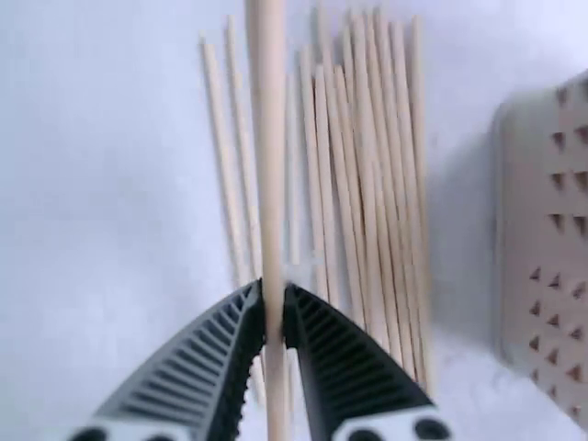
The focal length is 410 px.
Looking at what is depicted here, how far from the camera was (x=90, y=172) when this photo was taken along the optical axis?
226mm

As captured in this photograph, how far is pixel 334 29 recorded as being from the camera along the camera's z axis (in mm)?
213

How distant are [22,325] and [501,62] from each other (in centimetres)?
29.3

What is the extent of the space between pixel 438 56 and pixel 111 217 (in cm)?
19.1

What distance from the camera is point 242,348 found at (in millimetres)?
102

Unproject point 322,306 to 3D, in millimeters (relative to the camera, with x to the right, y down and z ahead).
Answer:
(8, 24, 118)

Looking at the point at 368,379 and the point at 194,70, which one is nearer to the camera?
the point at 368,379

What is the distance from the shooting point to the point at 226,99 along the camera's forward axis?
21.9cm

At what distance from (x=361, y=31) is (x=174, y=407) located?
7.61 inches

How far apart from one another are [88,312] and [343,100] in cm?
17.9

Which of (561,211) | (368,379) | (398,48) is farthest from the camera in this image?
(398,48)

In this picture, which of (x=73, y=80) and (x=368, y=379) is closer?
(x=368, y=379)

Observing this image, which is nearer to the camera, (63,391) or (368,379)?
(368,379)

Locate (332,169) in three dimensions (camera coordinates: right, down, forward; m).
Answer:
(0.020, -0.027, 0.220)

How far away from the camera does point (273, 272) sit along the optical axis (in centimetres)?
12.5

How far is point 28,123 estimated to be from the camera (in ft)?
0.744

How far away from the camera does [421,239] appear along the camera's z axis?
216 millimetres

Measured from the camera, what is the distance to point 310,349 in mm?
102

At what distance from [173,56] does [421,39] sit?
0.420ft

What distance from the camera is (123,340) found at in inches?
9.03

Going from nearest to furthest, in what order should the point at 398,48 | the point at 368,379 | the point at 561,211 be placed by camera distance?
the point at 368,379 → the point at 561,211 → the point at 398,48

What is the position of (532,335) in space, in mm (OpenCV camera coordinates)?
(105, 51, 184)

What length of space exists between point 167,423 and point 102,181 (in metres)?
0.180
